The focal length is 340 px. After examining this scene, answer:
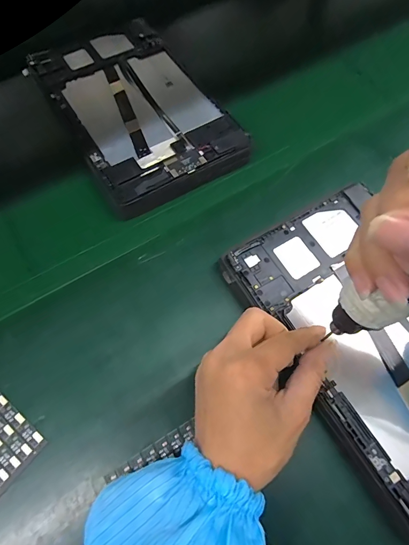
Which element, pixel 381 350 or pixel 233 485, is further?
pixel 381 350

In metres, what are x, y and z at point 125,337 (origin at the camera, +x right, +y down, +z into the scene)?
(-0.067, 0.055, 0.288)

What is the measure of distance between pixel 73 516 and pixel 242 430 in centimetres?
14.0

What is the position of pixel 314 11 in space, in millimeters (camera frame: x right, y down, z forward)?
(326, -773, 1015)

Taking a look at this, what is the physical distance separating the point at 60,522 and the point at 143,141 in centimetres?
32.5

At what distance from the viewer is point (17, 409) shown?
0.856 feet

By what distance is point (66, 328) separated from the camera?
28.8 centimetres

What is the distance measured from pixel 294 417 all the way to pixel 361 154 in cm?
28.8

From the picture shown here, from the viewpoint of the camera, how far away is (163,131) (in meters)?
0.356

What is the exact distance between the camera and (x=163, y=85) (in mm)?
383

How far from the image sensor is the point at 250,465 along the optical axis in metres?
0.199

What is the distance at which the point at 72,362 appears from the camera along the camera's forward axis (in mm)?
277

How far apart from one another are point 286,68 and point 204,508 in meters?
1.297

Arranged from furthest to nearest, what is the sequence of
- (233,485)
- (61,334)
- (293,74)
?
(293,74), (61,334), (233,485)

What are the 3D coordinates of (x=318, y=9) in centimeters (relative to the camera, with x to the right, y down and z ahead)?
(33.4, -77.2, 100.6)

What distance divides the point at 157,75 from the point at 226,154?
0.136 metres

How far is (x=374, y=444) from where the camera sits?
235mm

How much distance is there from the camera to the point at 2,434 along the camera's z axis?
0.253m

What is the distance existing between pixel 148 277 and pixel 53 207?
145 mm

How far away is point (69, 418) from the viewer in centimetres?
25.9

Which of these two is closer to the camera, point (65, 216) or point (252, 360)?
point (252, 360)

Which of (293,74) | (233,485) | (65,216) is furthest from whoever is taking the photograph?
(293,74)

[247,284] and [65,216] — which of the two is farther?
[65,216]
